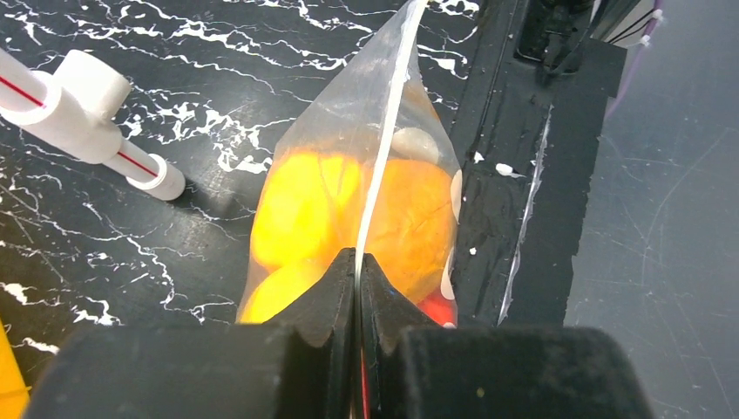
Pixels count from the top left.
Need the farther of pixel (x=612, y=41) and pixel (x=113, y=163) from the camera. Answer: pixel (x=612, y=41)
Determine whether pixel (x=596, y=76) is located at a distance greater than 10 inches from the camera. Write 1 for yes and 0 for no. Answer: 1
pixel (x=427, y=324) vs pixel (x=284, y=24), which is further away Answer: pixel (x=284, y=24)
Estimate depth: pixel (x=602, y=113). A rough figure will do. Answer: approximately 15 inches
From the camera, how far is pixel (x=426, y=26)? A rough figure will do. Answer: approximately 17 inches
